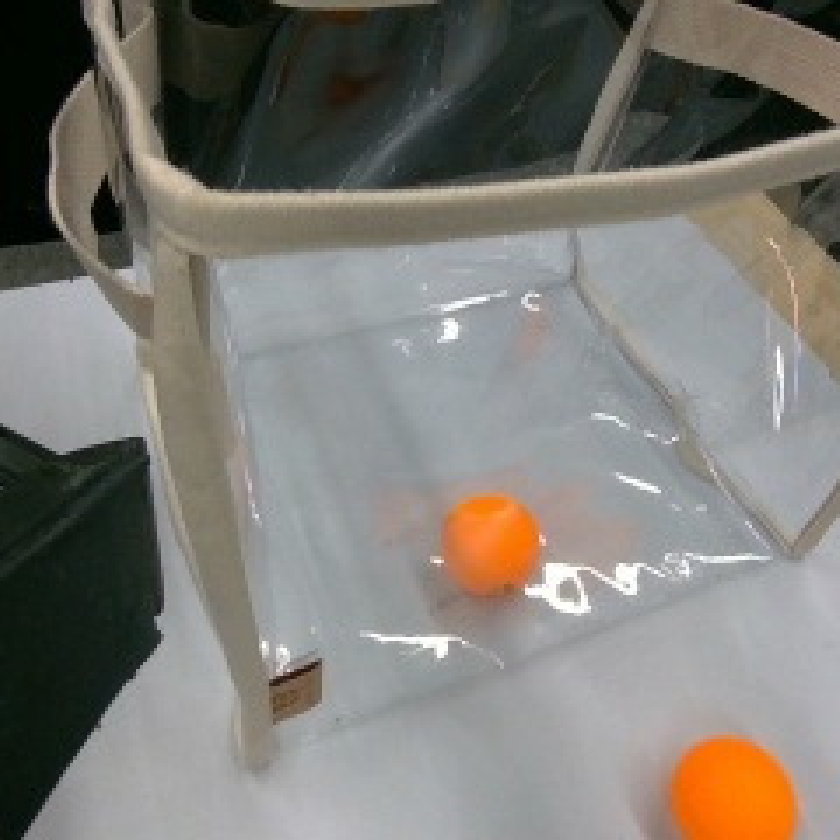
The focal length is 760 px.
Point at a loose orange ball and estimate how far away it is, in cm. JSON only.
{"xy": [733, 792], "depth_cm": 24.4}
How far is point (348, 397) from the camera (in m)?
0.38
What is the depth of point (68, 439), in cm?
34.8
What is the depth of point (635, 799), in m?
0.27
